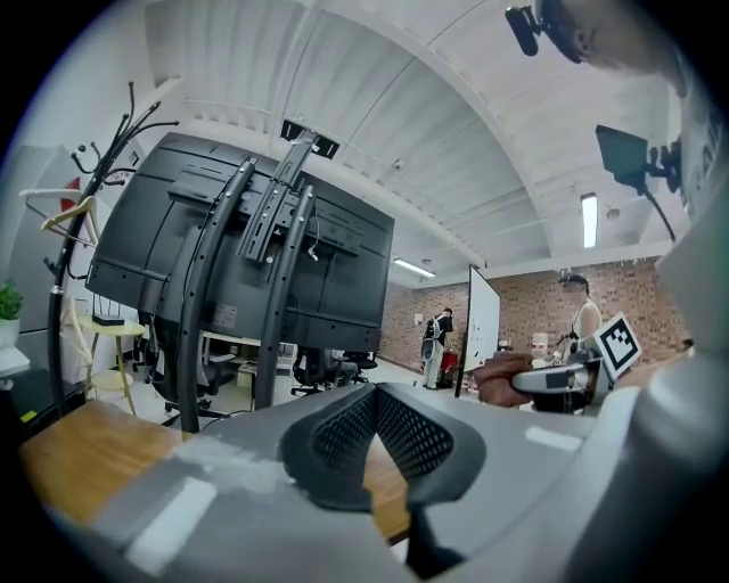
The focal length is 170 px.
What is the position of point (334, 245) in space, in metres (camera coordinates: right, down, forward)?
(-0.109, -0.170, 0.555)

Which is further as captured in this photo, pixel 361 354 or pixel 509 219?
pixel 361 354

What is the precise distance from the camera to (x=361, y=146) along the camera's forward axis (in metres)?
1.51

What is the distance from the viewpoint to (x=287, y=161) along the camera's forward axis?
18.74 inches

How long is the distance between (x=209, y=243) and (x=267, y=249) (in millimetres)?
173

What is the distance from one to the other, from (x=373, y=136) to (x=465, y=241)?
7.947ft

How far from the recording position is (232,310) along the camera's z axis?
1.388ft

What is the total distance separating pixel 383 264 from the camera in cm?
78.0

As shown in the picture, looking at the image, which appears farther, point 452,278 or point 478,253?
point 452,278

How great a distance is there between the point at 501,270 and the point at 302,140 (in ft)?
12.35

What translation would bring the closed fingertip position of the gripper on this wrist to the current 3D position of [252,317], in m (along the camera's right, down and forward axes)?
(-0.344, 0.008, 0.340)

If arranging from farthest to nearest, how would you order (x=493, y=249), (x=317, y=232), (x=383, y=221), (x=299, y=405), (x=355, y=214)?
(x=493, y=249) → (x=383, y=221) → (x=355, y=214) → (x=317, y=232) → (x=299, y=405)

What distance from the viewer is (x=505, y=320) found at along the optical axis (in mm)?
2649

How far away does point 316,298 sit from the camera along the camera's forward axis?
23.33 inches

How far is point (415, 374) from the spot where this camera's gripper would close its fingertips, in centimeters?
424.3

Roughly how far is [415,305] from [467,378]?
230.6cm

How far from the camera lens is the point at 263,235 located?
43.7 centimetres

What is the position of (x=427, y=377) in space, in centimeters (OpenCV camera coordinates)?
(119.1, 160.1, 311.0)

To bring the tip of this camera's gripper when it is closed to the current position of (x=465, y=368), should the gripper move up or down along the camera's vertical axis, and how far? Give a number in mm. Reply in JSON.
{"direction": "down", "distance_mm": 483}

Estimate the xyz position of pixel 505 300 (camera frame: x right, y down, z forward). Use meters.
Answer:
(2.592, 0.069, 2.737)

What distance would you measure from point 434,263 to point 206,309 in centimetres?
407.3

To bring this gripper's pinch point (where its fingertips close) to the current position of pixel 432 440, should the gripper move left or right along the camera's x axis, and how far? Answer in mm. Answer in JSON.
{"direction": "right", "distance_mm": 19}

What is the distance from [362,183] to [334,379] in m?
2.44

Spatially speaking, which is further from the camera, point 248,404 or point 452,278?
point 452,278

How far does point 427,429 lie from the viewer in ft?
0.20

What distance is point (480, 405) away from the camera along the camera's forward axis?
6.1 centimetres

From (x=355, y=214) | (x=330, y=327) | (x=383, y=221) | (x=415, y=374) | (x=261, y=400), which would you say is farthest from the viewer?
(x=415, y=374)
